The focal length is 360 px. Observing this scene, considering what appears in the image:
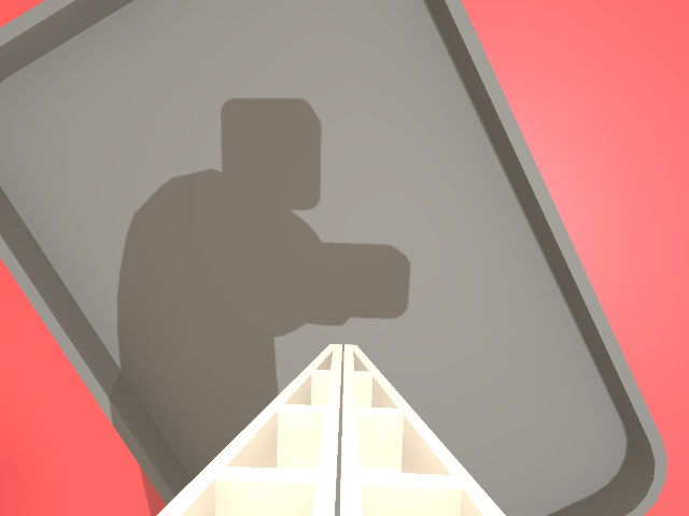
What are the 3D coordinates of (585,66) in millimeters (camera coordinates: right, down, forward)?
(101, -81, 151)

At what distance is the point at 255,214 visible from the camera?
15.7 centimetres

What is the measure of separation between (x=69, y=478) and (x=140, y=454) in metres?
0.056

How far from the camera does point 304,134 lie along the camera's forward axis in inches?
5.99

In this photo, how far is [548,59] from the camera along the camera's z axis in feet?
0.496

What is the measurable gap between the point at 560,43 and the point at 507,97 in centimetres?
3.0

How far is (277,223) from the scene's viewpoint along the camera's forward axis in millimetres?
157

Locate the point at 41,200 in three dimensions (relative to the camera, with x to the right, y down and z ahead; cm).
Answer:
(-13.1, -2.5, 15.6)

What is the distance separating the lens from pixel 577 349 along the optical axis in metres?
0.165

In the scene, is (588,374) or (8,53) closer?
(8,53)

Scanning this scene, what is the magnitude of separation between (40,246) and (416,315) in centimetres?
16.9

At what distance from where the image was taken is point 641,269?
0.163 m

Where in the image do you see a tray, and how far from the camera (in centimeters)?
(307, 232), 15.8 centimeters

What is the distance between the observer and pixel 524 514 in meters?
0.176

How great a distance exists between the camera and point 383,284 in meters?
0.161

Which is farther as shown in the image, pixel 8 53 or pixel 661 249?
pixel 661 249

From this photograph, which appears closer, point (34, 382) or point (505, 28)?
point (505, 28)

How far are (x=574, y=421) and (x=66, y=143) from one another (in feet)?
0.850
